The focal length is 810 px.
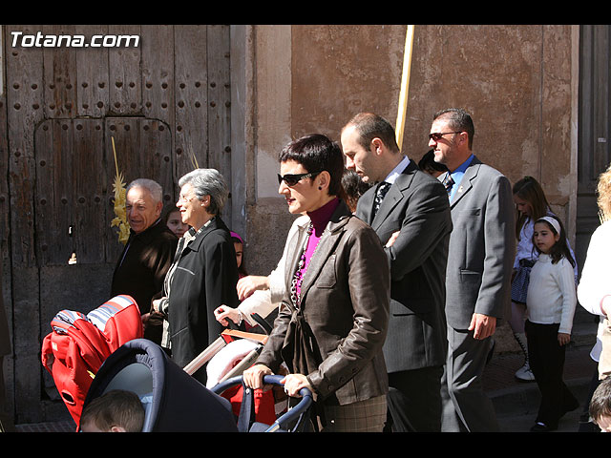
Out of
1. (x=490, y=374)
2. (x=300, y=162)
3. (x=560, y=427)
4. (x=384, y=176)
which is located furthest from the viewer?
(x=490, y=374)

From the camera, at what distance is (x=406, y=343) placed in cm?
375

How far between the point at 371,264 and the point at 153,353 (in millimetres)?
828

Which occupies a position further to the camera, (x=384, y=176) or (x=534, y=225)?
(x=534, y=225)

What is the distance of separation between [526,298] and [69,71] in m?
3.85

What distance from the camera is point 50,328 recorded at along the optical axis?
6.09 meters

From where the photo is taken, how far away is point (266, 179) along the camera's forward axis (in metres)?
6.24

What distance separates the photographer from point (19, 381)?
6.02 meters

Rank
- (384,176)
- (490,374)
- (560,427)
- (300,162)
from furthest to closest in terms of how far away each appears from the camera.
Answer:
(490,374) > (560,427) > (384,176) > (300,162)

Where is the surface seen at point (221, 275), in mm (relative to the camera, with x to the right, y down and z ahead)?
(-448, 248, 4316)

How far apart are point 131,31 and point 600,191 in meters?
3.88

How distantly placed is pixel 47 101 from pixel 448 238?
3.55m

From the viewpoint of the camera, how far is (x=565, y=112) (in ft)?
23.3

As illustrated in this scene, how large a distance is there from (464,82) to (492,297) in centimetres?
295

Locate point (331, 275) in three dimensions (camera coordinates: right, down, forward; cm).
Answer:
(10, 17, 294)

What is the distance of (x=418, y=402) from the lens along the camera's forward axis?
3746 millimetres

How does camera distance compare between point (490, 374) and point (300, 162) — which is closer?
point (300, 162)

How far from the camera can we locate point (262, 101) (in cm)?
620

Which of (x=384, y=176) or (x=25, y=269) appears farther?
(x=25, y=269)

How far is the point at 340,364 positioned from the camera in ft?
9.29

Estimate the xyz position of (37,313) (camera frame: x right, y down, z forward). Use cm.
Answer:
(-202, 64, 607)

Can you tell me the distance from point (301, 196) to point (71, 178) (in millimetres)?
3555

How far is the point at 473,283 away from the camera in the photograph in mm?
4453
